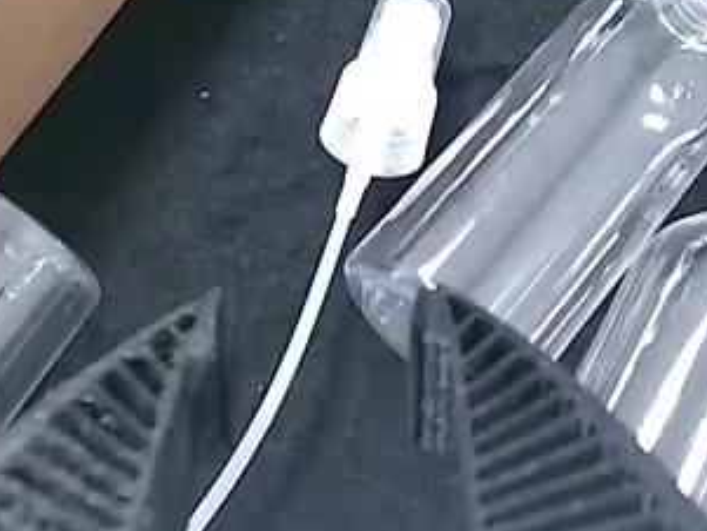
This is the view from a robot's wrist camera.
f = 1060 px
the depth at point (604, 461), in meters?
Answer: 0.114
How far away does point (593, 102) sit from the point where this was shot, in meters?
Answer: 0.205
Is point (22, 348) further away from the camera than point (665, 3)? Reply YES or NO.
Answer: NO
How far is point (602, 116) from where the picture was taken, in meters?
Answer: 0.205
Give me the depth of point (106, 121). Answer in meters.
Answer: 0.232
Quick one: depth of point (367, 175), in meters?
Answer: 0.221
